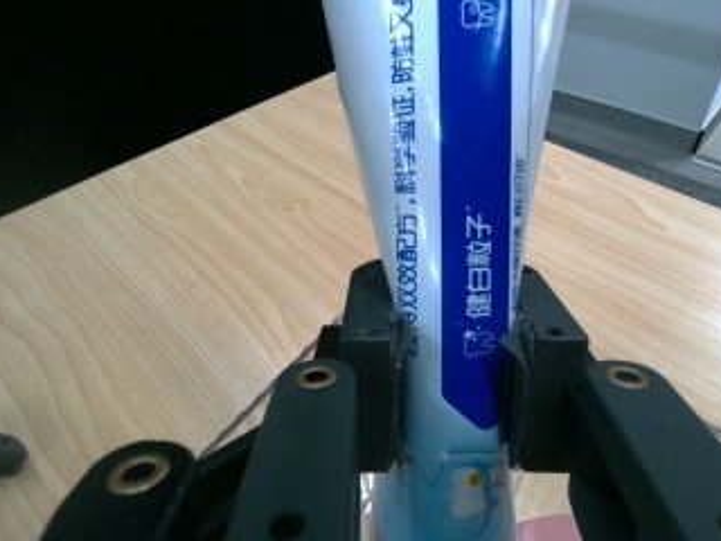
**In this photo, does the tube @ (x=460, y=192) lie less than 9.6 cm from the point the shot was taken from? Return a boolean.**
true

